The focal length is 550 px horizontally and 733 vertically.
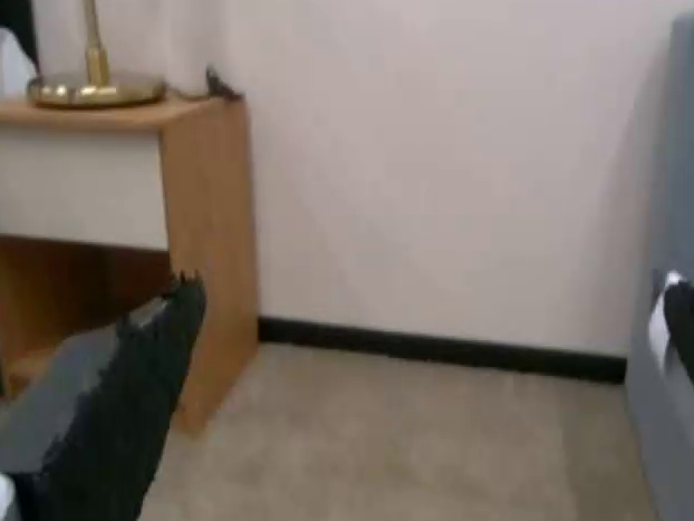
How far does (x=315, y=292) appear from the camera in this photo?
123.5cm

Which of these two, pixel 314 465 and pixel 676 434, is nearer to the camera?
pixel 676 434

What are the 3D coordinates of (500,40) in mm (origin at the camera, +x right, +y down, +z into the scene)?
(293, -313, 1024)

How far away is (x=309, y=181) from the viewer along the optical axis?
3.881 ft

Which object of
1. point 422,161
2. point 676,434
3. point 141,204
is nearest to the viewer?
point 676,434

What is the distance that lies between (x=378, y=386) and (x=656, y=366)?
52.8 cm

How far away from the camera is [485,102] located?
1.05 meters

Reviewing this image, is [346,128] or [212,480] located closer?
[212,480]

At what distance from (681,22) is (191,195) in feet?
2.85

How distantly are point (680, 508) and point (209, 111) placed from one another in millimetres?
896

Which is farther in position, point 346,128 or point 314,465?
point 346,128

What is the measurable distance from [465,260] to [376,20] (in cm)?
40.5

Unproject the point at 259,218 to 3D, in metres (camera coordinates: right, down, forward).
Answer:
(-0.192, -0.069, 1.230)

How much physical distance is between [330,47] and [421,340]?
0.50 meters

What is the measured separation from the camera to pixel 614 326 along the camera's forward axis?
3.554ft

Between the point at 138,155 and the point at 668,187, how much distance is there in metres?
0.88

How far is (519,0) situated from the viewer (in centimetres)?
100.0

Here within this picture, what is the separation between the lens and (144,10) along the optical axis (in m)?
1.20

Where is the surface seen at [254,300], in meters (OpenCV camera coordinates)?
(-0.204, 0.070, 1.239)

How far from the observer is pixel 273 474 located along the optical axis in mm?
920

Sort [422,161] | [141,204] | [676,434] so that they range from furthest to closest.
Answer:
[422,161] → [141,204] → [676,434]

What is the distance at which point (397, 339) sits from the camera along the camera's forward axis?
47.55 inches

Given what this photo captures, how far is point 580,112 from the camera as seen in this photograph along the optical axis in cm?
101.2
